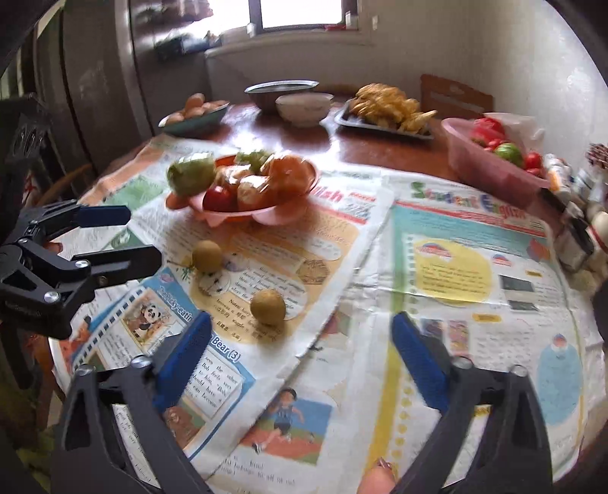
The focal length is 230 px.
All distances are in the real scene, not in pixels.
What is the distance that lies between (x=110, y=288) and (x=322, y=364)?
0.21m

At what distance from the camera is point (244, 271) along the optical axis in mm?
187

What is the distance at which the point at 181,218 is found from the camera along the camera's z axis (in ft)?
0.78

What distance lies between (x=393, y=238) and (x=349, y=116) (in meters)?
0.41

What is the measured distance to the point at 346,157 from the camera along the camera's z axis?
0.32 meters

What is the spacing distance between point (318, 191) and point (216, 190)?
0.369 ft

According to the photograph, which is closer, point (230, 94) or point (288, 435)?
point (288, 435)

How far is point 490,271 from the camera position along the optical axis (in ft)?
0.56

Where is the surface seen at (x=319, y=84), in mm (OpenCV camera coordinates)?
(98, -900, 1028)

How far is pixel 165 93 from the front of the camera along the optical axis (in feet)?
2.38

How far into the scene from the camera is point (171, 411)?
10.8cm

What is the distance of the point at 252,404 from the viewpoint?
11.7 cm

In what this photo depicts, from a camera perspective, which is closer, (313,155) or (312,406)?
(312,406)

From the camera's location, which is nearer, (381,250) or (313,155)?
(381,250)

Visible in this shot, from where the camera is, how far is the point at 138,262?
10.5 centimetres

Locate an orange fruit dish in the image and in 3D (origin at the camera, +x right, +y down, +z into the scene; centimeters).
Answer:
[266,215], at (-2.9, -3.0, 19.3)

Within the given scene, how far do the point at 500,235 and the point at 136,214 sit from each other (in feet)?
1.50

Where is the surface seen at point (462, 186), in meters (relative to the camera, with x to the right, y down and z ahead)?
(0.213, -0.085, 0.247)
